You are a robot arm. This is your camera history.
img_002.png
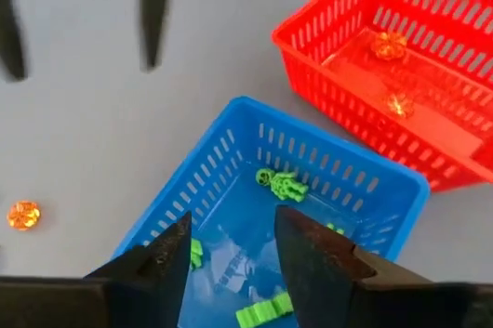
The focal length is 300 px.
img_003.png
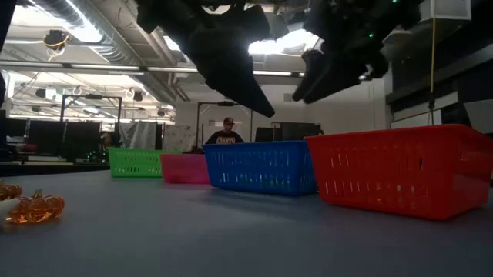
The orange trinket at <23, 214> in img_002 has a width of 2.7 centimeters.
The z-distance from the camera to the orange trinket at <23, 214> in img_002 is 24.1 centimeters.
